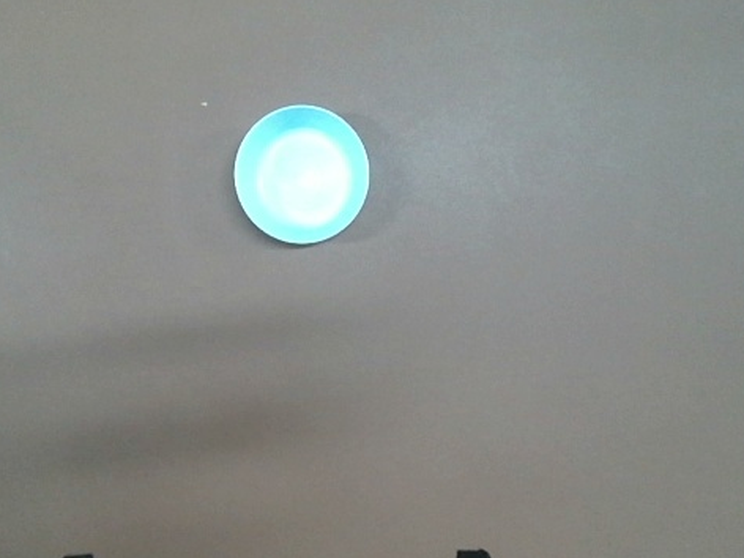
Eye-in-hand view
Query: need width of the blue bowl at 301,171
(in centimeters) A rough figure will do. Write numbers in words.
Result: twelve centimetres
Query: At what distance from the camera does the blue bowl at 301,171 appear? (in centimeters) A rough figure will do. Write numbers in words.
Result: fifty-eight centimetres
